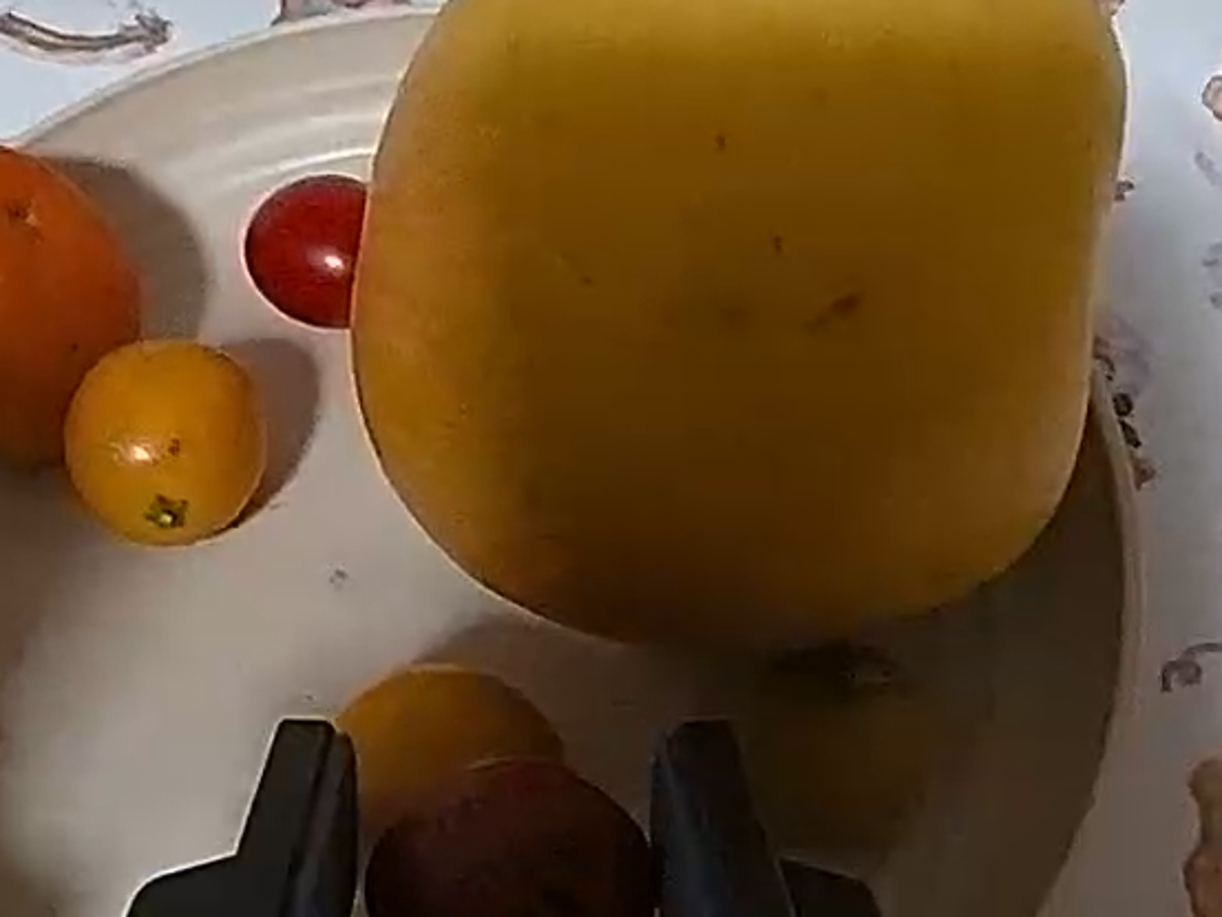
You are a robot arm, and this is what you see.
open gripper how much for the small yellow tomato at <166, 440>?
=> Approximately 2.8 cm.
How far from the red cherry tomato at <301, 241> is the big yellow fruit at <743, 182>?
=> Roughly 10.7 cm in a straight line.
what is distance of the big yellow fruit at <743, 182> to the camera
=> Estimated at 10.8 cm.
